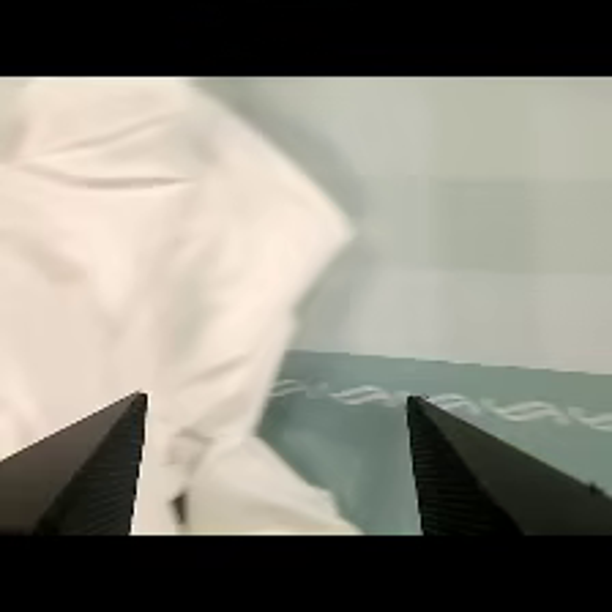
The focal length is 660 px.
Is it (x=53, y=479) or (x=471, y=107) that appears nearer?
(x=53, y=479)

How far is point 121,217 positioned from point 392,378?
0.141m

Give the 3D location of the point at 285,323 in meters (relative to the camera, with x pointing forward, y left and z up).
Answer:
(0.290, 0.000, -0.003)

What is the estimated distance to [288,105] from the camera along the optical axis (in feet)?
0.904

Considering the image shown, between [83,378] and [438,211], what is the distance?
0.595 ft

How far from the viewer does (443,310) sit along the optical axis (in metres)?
0.278

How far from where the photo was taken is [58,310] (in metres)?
0.311

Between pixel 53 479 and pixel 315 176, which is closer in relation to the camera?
pixel 53 479

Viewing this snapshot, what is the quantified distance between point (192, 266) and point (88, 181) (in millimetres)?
61

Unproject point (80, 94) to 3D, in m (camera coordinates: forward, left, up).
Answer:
(0.290, 0.091, 0.099)

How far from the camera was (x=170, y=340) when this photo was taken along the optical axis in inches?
11.83

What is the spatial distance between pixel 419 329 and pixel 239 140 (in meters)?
0.112

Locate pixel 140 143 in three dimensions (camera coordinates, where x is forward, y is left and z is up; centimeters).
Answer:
(29.0, 6.4, 7.7)

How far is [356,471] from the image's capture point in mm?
297

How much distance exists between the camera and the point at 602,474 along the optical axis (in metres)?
0.278

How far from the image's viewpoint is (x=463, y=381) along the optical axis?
0.282 metres

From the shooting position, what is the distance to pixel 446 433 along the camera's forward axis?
101mm

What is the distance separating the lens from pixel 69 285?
0.308 metres

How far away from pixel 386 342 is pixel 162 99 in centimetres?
14.4

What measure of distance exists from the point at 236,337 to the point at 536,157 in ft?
0.479
